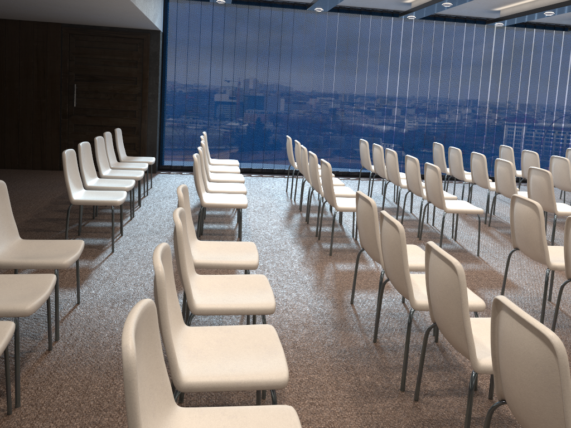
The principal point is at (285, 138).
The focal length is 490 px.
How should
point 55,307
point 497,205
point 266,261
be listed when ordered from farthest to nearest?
point 497,205
point 266,261
point 55,307

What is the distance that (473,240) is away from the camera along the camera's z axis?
18.2 ft

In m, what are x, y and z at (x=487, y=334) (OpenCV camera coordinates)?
(0.97, 0.94, 2.34)

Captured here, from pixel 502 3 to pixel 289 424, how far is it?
7.77m

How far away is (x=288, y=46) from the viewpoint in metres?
8.83

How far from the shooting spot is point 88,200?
444 centimetres

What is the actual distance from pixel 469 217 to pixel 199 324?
4.60m

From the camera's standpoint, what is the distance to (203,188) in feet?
16.3

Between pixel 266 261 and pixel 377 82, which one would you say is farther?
pixel 377 82

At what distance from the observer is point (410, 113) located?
9267 millimetres

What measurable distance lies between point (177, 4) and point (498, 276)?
6.63 m

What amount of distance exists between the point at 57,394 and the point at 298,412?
1197mm

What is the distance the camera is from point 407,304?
3.73 m

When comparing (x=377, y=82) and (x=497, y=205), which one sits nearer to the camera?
(x=497, y=205)

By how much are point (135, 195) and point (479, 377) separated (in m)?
5.15

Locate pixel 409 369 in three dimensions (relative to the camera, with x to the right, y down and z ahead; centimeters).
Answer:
(71, 134, 283)

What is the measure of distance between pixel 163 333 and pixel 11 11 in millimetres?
6667

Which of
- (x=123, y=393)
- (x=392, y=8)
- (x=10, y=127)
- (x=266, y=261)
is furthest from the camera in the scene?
(x=392, y=8)

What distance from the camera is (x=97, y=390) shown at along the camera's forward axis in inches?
97.4

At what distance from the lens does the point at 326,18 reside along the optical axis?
349 inches

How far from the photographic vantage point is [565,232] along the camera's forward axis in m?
3.13

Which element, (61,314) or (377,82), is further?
(377,82)

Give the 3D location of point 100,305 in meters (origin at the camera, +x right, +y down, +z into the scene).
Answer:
(-1.29, 1.16, 3.40)
